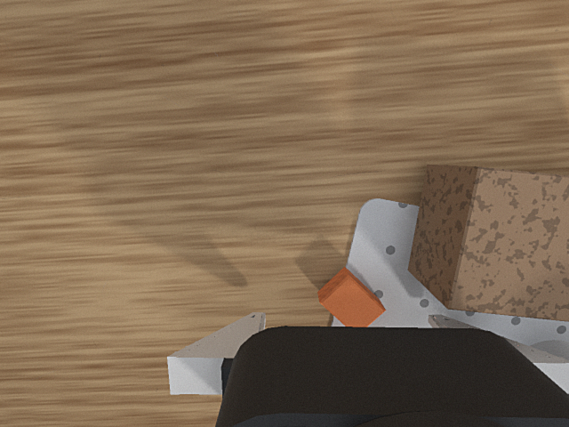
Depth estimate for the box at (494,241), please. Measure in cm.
~11 centimeters

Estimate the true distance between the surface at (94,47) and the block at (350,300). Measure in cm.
~18 centimeters

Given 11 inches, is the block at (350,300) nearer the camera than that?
yes

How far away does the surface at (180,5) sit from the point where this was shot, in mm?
~143 millimeters

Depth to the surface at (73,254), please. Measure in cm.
~17 centimeters

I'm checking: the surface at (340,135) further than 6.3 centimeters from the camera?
yes

